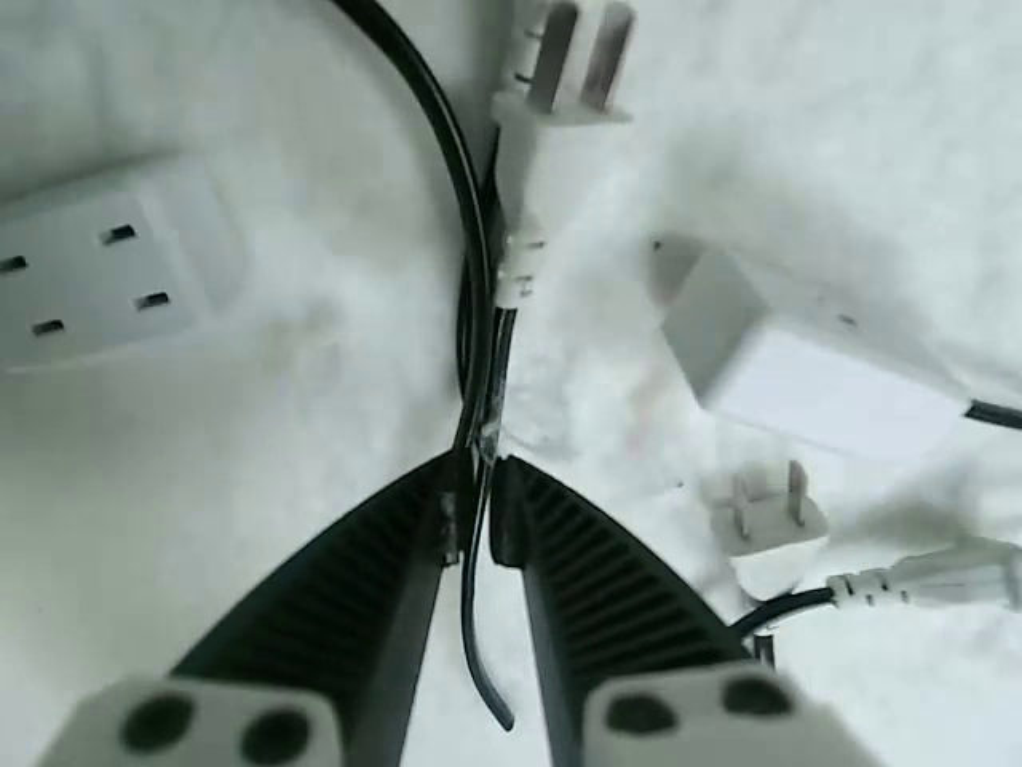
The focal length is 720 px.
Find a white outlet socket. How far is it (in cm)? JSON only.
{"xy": [104, 264], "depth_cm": 12.5}
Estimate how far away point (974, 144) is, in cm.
13.1
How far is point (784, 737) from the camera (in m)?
0.070
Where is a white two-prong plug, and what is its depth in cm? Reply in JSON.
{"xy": [562, 72], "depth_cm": 11.6}
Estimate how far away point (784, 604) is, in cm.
16.8
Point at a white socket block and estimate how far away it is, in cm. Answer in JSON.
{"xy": [799, 373], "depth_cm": 11.8}
